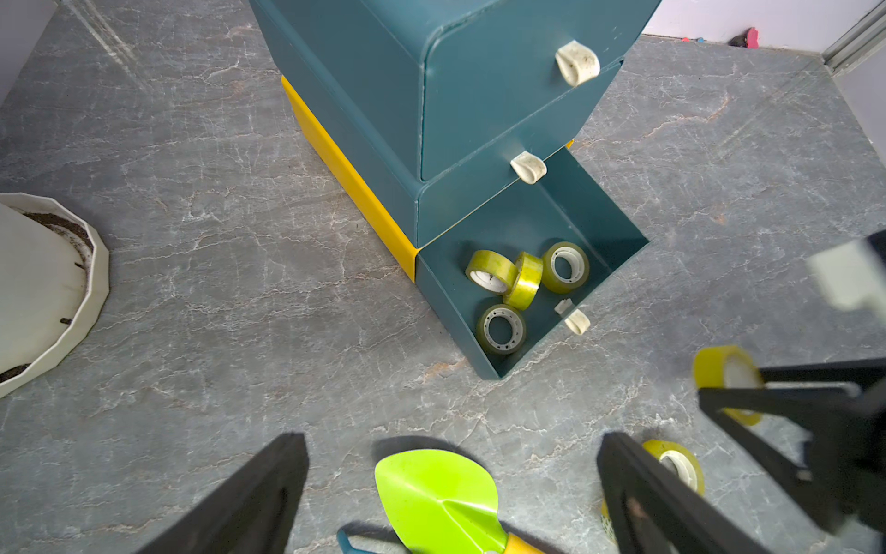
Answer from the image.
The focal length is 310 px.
Right now, the bottom drawer at (561,208) is 0.304 m from the gripper tips.
Along the tool axis, the yellow-green tape roll at (530,266) sits beyond the tool tip by 0.183 m.
Distance from the claw tips to the shovel at (438,493) is estimated at 0.185 m.
To line up with the yellow-green tape roll at (530,266), the gripper must shift right.
